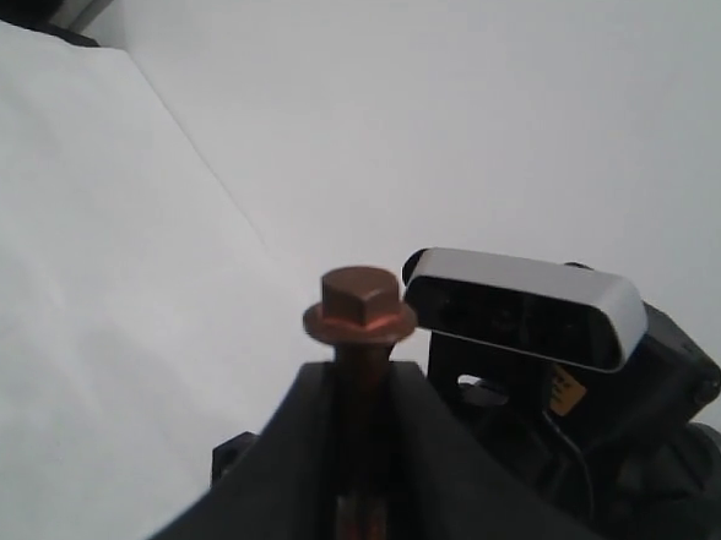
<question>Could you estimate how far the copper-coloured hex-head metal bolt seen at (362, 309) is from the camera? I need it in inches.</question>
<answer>About 4 in from the camera.</answer>
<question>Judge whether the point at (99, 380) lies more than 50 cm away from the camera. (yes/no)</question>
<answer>no</answer>
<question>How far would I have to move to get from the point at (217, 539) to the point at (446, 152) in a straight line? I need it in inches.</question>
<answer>25 in or so.</answer>
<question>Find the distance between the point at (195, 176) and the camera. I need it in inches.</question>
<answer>Its depth is about 27 in.</answer>
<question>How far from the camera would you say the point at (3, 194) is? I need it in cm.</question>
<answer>Looks like 41 cm.</answer>
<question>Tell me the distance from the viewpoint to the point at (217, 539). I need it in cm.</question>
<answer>Around 6 cm.</answer>
